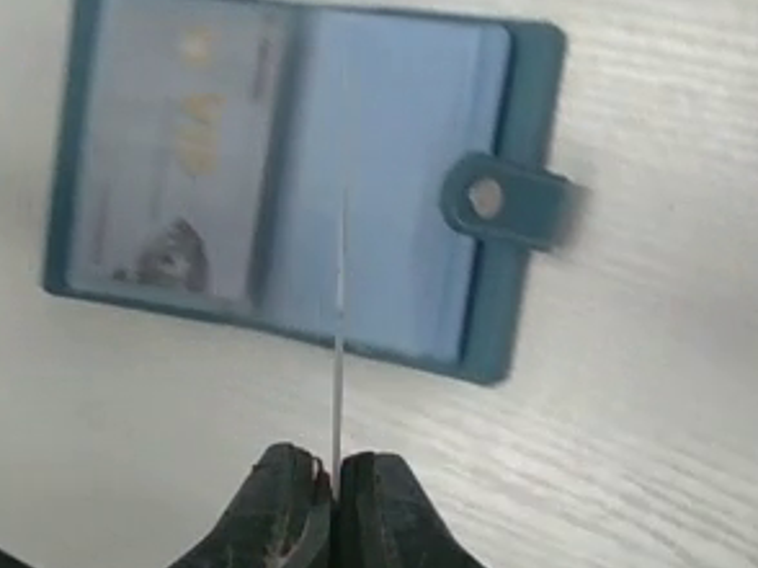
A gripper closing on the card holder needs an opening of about 10.0 centimetres.
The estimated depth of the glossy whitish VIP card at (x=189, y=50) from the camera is 34.5 centimetres.
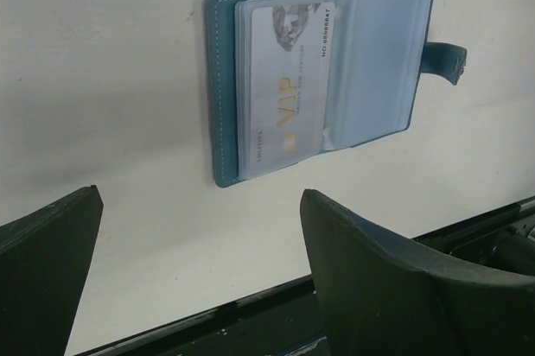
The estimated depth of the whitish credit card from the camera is 18.8 centimetres.
